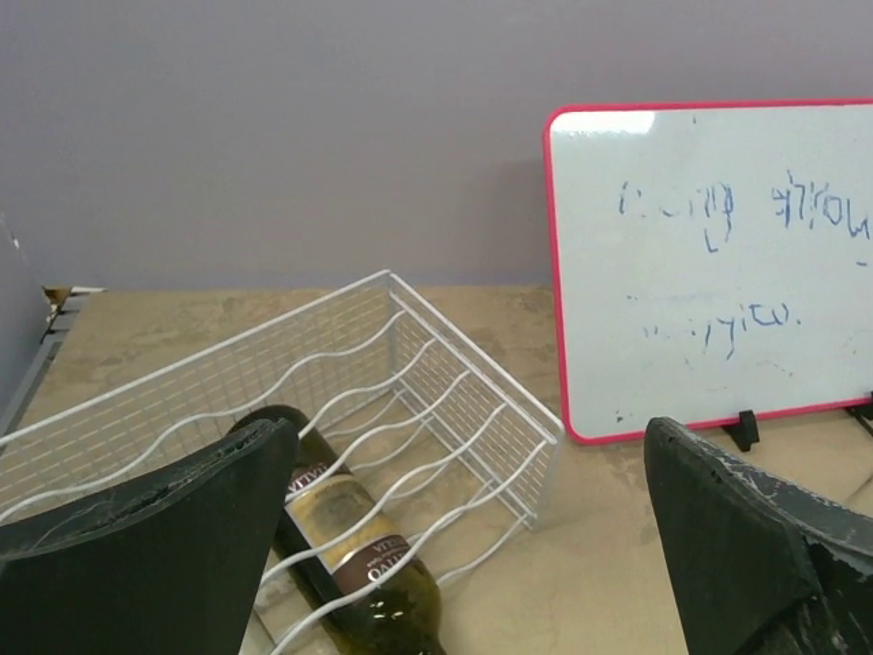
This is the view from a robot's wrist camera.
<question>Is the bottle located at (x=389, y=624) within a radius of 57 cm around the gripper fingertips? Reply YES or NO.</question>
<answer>YES.</answer>
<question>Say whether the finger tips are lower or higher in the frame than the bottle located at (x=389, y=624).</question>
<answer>Higher.</answer>
